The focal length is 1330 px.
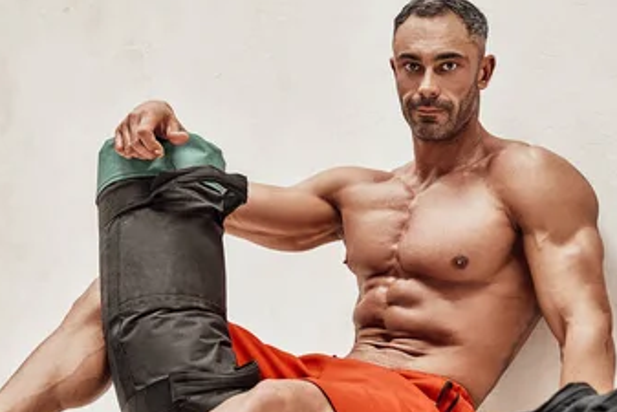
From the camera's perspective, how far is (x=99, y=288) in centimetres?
303

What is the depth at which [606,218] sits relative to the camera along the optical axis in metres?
3.15

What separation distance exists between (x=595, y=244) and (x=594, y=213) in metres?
0.10

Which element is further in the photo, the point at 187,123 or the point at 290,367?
the point at 187,123

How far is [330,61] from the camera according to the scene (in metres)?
3.74

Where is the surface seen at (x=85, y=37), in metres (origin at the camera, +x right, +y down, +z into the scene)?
(-0.73, -0.55, 4.33)

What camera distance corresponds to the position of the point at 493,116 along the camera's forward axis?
11.1ft

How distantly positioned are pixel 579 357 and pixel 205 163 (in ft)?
3.01

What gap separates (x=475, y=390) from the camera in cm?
305

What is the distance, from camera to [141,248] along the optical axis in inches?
112

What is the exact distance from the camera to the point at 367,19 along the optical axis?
3.68 metres

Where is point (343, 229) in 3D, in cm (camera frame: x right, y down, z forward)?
(9, 6, 340)

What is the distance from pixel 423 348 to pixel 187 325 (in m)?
0.60

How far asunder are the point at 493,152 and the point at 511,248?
25cm

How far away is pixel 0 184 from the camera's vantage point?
4527 mm

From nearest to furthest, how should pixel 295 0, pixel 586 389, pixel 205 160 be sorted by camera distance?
pixel 586 389
pixel 205 160
pixel 295 0

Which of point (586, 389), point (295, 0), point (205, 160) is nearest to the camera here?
point (586, 389)

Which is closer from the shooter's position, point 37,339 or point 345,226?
point 345,226

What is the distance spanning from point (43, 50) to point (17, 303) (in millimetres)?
851

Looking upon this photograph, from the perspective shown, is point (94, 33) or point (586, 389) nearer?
point (586, 389)

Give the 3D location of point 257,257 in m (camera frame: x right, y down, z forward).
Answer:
(-0.15, 0.15, 3.91)

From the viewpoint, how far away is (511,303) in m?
3.07

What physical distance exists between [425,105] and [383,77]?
1.85ft
